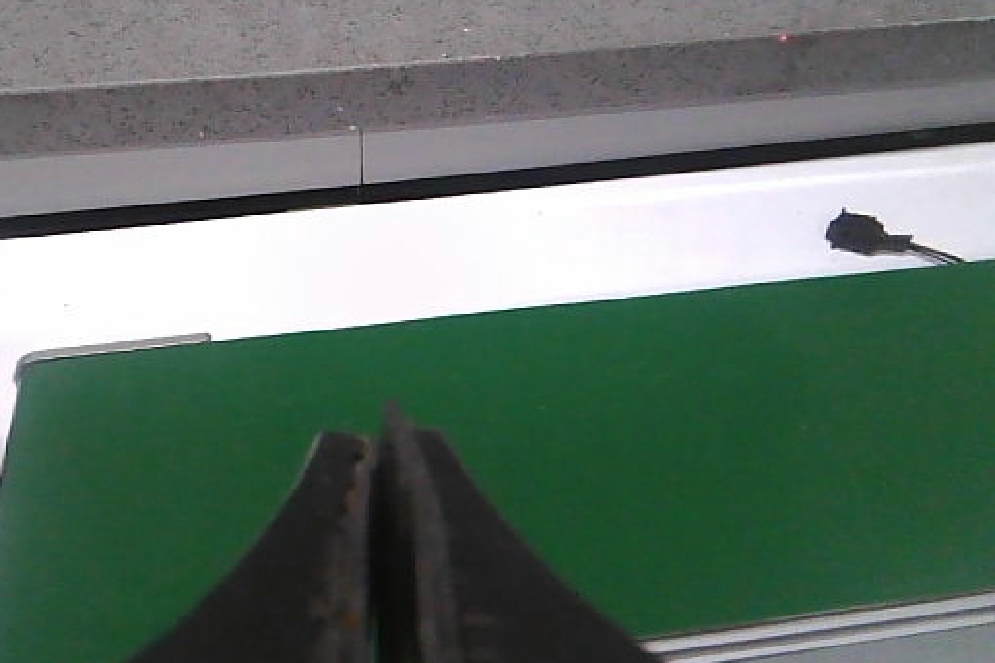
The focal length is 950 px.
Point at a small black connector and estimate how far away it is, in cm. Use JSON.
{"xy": [860, 231], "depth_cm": 53.9}
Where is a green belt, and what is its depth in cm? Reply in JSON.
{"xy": [646, 437], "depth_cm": 36.1}
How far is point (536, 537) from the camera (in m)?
0.330
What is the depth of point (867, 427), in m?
0.363
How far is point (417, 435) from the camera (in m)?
0.112
